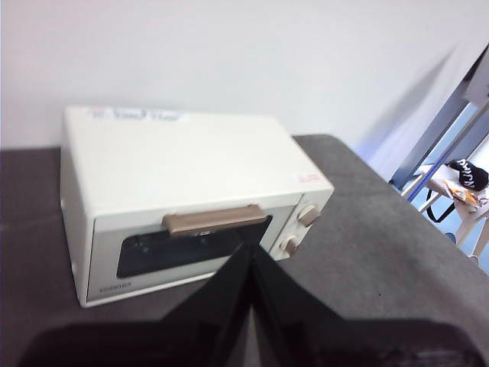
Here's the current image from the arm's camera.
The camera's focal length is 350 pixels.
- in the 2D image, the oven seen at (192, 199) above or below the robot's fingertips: above
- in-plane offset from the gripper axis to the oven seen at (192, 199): 2.8 inches left, then 3.7 inches down
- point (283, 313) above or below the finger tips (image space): below
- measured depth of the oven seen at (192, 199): 16.4 inches
